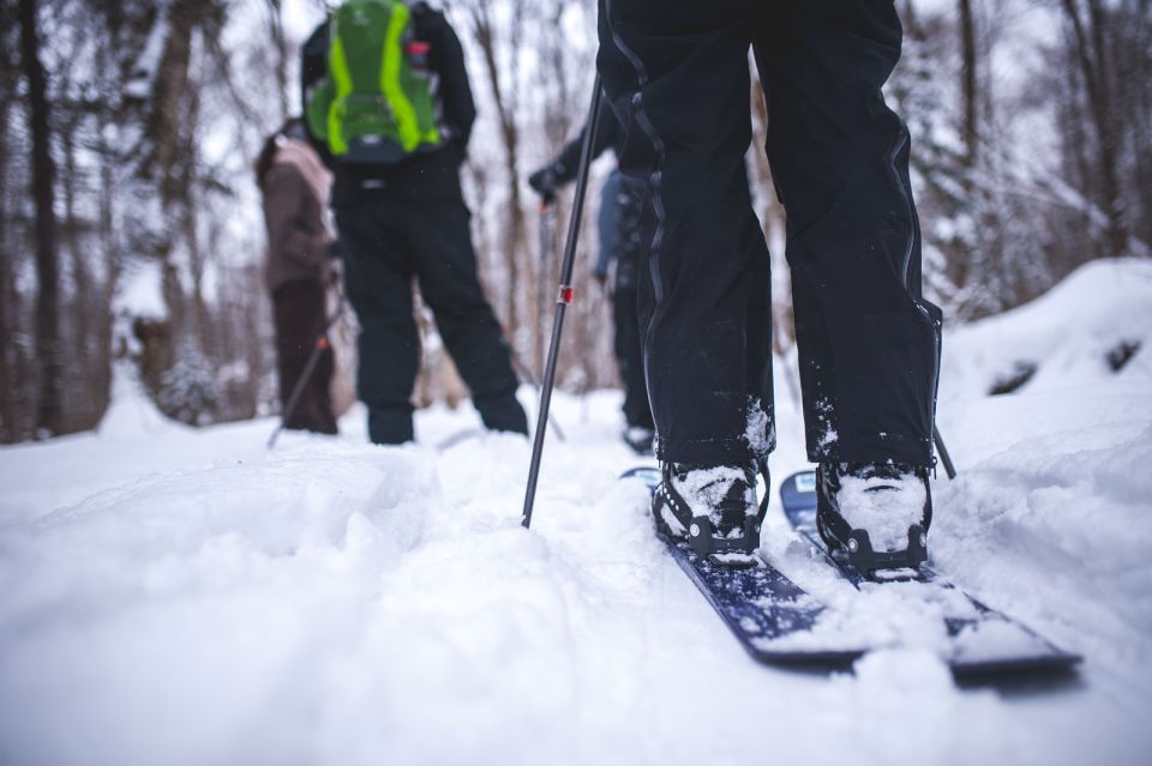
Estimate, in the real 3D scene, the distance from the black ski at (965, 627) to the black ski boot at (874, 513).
about 7.9 inches
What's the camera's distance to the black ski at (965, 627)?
about 31.3 inches
